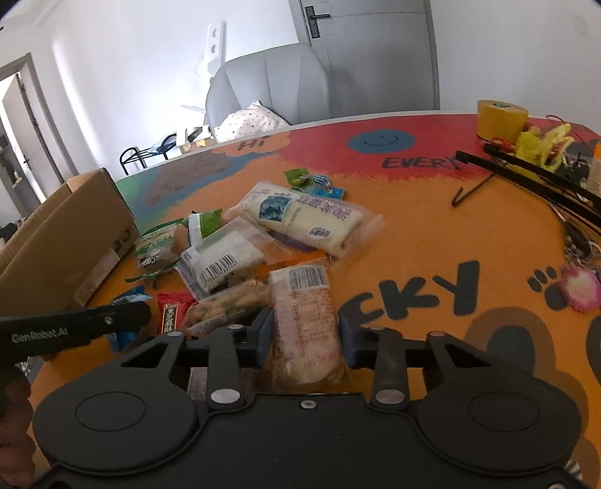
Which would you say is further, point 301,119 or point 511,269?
point 301,119

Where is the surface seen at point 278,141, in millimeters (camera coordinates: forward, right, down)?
(441, -50, -176)

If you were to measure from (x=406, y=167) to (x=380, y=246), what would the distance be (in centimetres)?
13.4

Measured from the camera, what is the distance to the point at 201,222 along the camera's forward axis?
0.827ft

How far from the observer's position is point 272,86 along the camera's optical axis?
3.065ft

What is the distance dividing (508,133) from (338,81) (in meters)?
1.672

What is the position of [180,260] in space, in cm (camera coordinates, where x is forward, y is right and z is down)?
(23.0, -11.3, 1.0)

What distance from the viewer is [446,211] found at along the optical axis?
9.08 inches

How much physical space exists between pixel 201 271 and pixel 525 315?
23.1 cm

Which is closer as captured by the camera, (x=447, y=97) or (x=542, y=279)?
(x=542, y=279)

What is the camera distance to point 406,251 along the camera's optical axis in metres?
0.208

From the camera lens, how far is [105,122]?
6.229 feet

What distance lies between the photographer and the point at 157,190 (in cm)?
41.9

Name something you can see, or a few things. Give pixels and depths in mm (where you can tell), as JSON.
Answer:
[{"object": "pink charm", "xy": [580, 290]}, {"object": "long white roll", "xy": [304, 218], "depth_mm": 221}, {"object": "yellow tape roll", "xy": [502, 119], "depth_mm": 283}, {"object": "clear-wrapped pink-printed bread packet", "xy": [304, 312]}, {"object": "round orange-and-red table", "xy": [432, 233], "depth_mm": 215}, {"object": "red packet", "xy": [171, 312], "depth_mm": 182}]

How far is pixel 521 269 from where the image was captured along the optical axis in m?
0.166

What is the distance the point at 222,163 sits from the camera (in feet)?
1.405

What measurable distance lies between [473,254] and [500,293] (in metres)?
0.041
